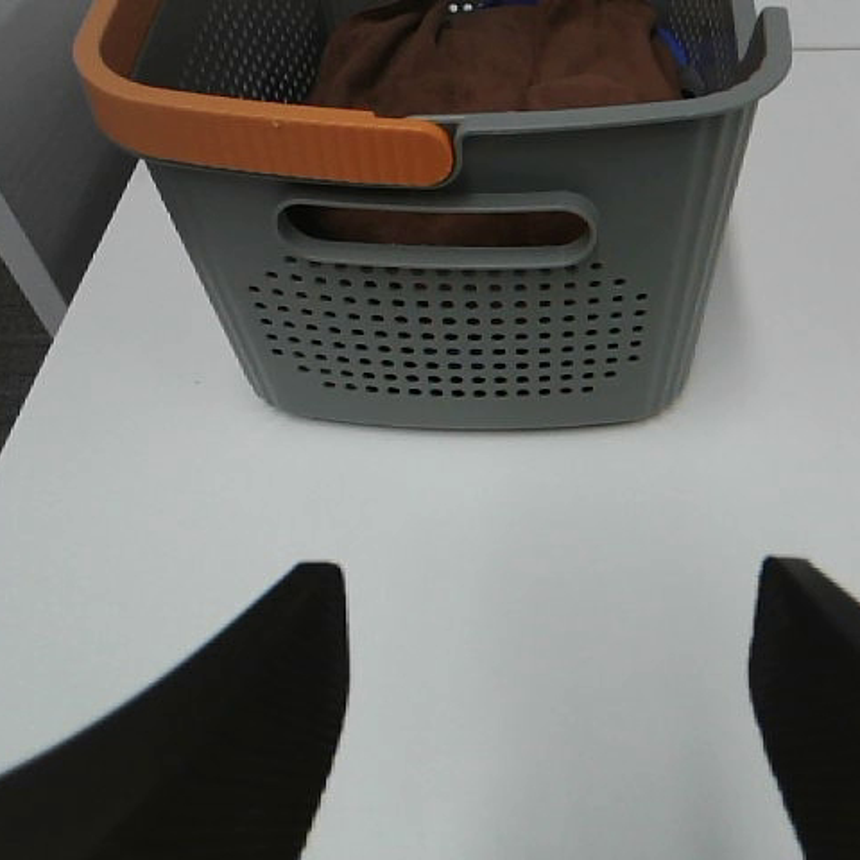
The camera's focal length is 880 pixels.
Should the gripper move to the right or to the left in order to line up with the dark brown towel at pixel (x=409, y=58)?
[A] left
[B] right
A
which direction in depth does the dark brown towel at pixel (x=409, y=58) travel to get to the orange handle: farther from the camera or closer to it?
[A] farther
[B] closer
B
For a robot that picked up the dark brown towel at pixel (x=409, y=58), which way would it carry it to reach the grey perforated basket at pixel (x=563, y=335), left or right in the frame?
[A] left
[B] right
B
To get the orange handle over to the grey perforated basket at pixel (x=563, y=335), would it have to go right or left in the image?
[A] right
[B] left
A
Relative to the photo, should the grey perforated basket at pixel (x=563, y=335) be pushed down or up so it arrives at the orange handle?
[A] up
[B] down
A
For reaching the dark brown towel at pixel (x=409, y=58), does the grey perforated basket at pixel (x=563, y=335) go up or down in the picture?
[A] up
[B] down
A
